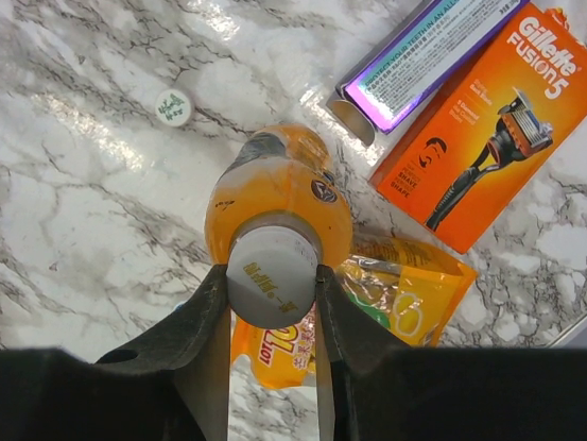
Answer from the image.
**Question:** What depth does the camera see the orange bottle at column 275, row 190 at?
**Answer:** approximately 162mm

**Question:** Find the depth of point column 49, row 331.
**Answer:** approximately 395mm

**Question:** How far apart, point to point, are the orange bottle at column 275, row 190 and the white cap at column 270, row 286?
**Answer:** approximately 41mm

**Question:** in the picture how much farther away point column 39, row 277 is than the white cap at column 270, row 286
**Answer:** approximately 240mm

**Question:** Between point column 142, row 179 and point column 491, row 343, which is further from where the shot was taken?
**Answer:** point column 491, row 343

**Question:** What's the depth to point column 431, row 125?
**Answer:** approximately 324mm

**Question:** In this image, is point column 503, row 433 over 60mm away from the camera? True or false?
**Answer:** false

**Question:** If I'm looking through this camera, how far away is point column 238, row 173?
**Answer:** approximately 174mm

